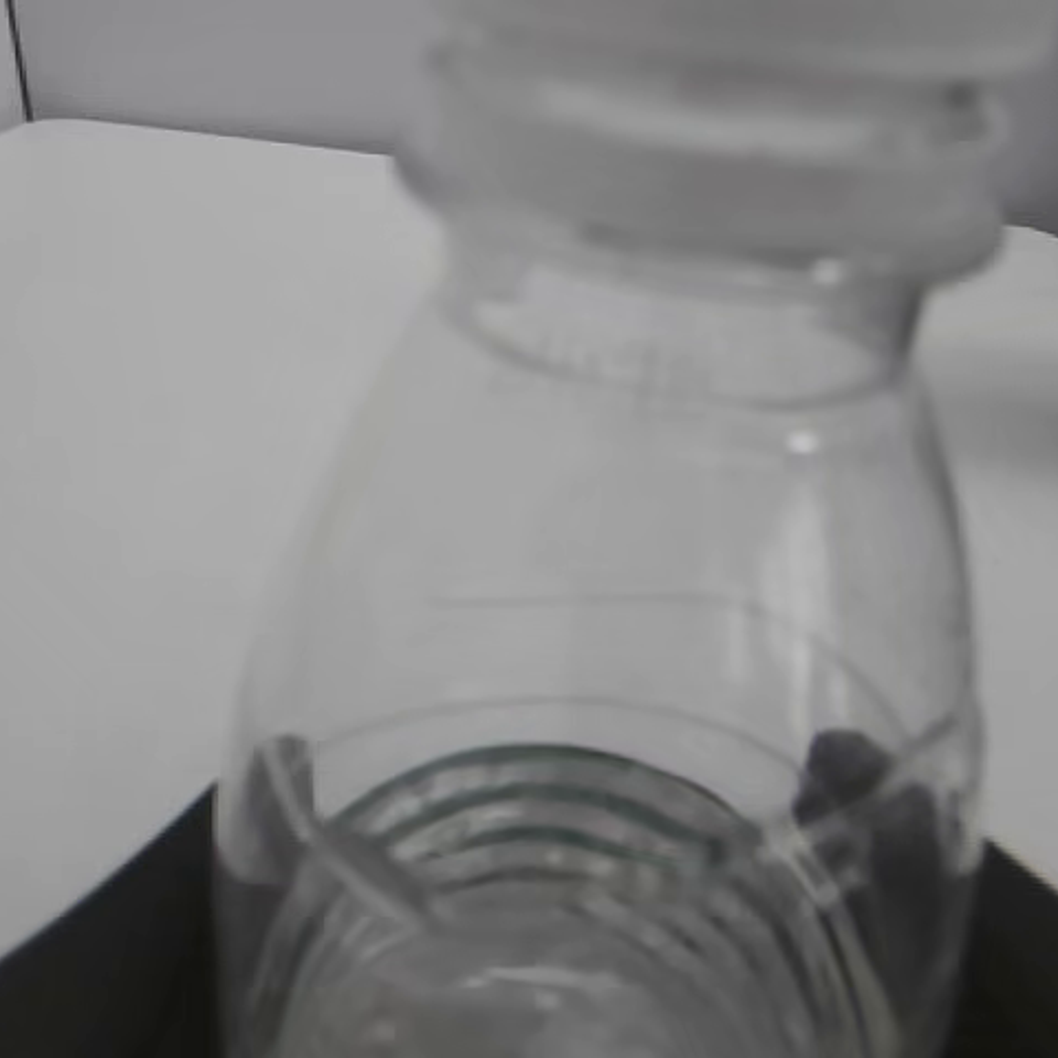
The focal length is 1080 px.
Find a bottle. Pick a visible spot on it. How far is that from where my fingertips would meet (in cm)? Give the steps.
Where the fingertips would meet: at (560, 813), depth ≈ 12.0 cm
Bottle: at (602, 640), depth ≈ 26.6 cm
Ahead = object depth - fingertip depth = 26.6 - 12.0 = 14.6 cm
Right of the fingertips ≈ 1.4 cm
Down from the fingertips ≈ 0.1 cm
Straight-line distance = √(ahead² + right² + down²) = √(14.6² + 1.4² + 0.1²) = 14.7 cm
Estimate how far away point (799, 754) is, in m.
0.24
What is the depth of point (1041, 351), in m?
0.46
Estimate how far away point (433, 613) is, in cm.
26.8
